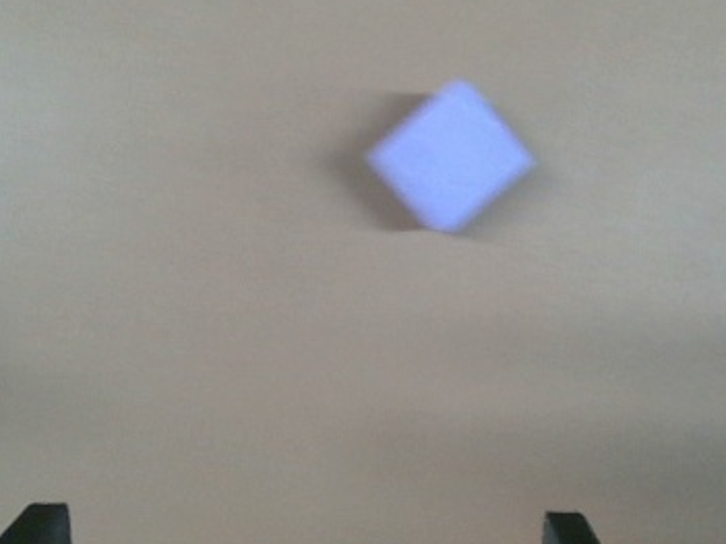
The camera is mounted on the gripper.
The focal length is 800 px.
Not the length, the width: how wide is the purple block @ x=449, y=158?
(A) 0.01 m
(B) 0.07 m
(C) 0.03 m
(D) 0.02 m
(B)
What is the distance between the camera and the purple block @ x=449, y=158?
(A) 0.09 m
(B) 0.04 m
(C) 0.43 m
(D) 0.20 m
(C)
